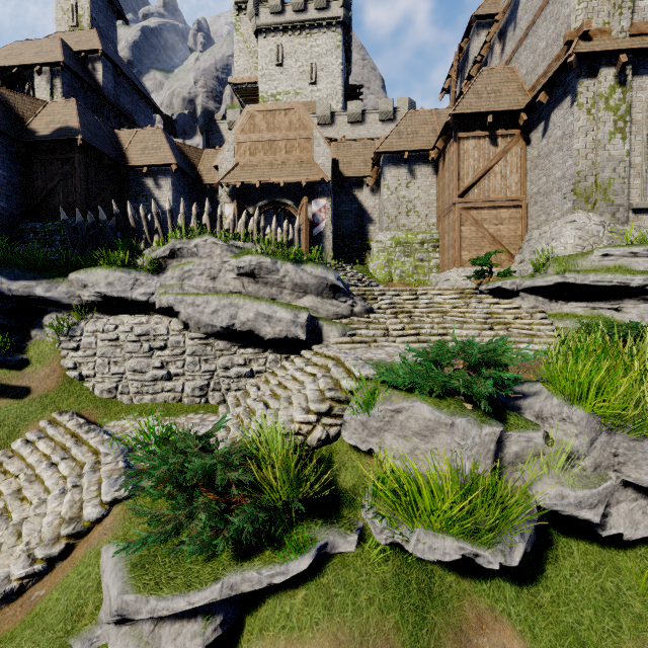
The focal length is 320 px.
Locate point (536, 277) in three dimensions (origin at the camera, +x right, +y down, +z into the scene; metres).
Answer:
(7.06, -1.53, 10.79)

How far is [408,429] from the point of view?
4.38 metres

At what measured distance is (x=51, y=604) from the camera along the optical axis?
438 centimetres

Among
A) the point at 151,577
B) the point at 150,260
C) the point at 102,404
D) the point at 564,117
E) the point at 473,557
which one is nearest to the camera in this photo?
the point at 473,557

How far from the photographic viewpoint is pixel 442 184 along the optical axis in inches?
642

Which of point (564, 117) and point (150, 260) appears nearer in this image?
point (150, 260)

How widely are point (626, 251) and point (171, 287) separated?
551 inches

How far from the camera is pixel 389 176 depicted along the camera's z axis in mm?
17562

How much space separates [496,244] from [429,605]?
46.0ft

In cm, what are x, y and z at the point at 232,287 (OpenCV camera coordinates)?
(-296, -119, 1047)

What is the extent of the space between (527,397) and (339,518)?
326 centimetres

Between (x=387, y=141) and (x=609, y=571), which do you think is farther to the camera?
(x=387, y=141)

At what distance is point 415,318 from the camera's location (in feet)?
36.7

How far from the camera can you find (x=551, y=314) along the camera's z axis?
423 inches

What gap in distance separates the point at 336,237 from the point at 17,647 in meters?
20.0

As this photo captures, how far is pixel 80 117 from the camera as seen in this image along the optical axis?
16734 millimetres

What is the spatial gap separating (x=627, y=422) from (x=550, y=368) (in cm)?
148

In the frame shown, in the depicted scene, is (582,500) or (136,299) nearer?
(582,500)

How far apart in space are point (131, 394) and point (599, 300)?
14804 mm

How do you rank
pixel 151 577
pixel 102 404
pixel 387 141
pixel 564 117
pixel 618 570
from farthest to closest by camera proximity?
pixel 387 141 → pixel 564 117 → pixel 102 404 → pixel 618 570 → pixel 151 577

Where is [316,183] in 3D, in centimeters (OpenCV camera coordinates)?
(-42, -774, 1788)

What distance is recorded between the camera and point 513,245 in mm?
14305

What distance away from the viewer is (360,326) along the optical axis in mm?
10875
